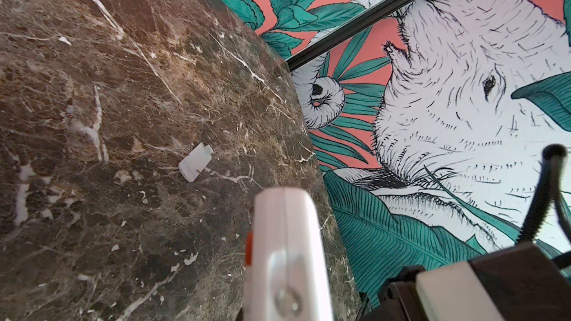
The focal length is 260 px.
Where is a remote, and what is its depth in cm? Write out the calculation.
Location: (289, 267)
Edges: (243, 308), (330, 296)
Size in the image = sqrt((330 - 243)^2 + (308 - 296)^2) = 88 px
Physical size ≈ 2.2 cm
Distance from the camera = focal length * physical size / size in the image = 260 * 2.2 / 88 = 6.5 cm
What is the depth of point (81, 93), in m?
0.23
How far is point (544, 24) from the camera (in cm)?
62.8
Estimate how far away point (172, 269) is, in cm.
25.3
